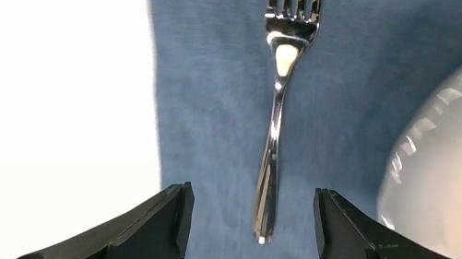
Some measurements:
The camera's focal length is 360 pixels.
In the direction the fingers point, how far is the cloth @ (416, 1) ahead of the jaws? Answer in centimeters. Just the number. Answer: 7.1
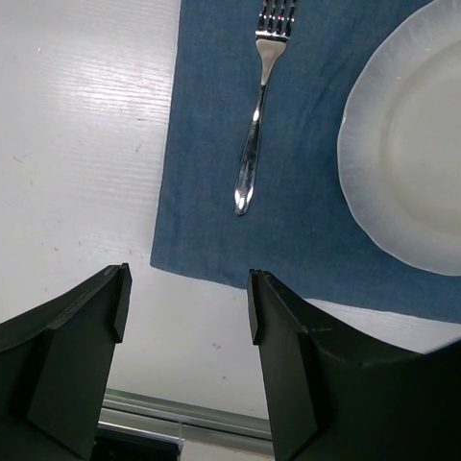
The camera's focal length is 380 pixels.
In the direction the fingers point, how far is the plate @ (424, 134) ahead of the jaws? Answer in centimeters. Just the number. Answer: 16.8
